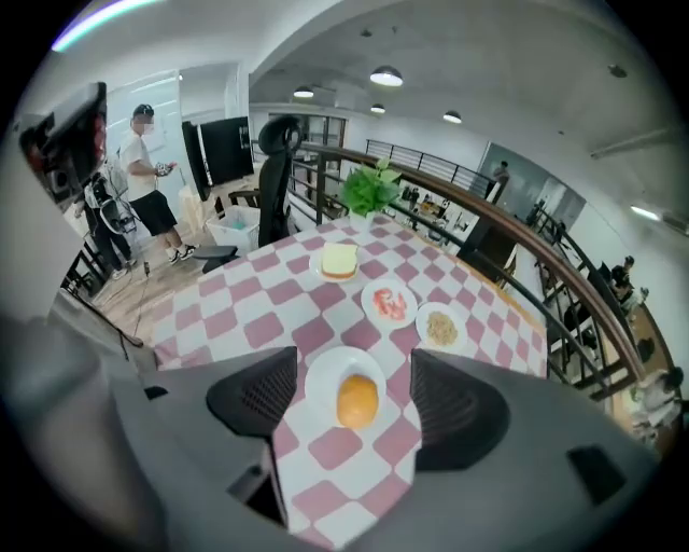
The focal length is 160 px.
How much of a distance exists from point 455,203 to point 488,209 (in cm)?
14.7

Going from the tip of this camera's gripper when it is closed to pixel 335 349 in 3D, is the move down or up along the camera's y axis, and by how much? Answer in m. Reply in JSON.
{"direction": "down", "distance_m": 0.108}

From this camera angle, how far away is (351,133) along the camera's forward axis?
5488mm

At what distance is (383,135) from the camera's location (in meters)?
5.055

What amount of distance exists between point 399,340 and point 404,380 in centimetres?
9.1

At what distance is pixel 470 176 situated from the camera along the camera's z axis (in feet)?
13.330

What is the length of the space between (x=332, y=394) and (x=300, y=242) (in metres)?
0.476

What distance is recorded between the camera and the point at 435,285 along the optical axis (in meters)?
0.493

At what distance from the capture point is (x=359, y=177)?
449 millimetres

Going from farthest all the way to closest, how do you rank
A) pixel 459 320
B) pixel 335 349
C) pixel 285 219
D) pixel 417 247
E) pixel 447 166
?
pixel 447 166
pixel 285 219
pixel 417 247
pixel 459 320
pixel 335 349

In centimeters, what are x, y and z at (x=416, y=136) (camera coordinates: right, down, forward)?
(238.2, -478.6, 444.5)

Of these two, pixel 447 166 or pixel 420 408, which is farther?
pixel 447 166

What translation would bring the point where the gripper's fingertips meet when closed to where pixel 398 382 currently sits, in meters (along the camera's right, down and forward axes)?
(0.112, 0.174, 0.183)

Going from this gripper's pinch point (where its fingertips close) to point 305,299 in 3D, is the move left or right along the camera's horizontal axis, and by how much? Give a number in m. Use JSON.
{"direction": "left", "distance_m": 0.104}

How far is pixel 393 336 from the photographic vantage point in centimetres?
36.0

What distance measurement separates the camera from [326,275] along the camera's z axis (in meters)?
0.453

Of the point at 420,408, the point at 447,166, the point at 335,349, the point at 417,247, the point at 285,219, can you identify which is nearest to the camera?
the point at 420,408

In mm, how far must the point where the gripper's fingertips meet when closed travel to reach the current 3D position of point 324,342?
254

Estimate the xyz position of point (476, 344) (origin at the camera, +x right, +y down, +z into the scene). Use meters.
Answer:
(0.351, 0.198, 0.354)

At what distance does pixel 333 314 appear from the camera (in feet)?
1.266

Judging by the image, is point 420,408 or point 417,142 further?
point 417,142

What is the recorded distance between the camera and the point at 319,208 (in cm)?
156.7

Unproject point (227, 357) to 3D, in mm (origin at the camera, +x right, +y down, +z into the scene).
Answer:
(-258, 182, 276)

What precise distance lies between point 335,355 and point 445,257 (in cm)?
57.1

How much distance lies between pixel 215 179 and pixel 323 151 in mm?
875

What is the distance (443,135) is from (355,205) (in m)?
6.205

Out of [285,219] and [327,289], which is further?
[285,219]
